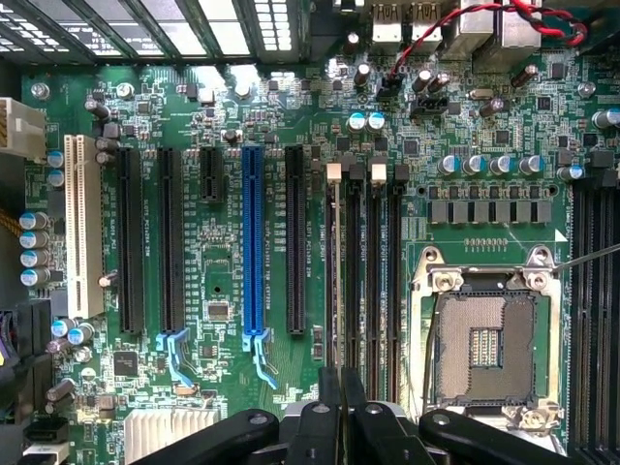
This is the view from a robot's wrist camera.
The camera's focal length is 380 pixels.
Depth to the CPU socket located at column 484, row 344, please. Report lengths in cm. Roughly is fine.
19

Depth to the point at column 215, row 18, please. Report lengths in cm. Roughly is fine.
15

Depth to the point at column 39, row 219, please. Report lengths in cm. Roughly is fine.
18

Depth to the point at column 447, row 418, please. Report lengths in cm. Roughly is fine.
10

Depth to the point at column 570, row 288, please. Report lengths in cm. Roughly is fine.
19

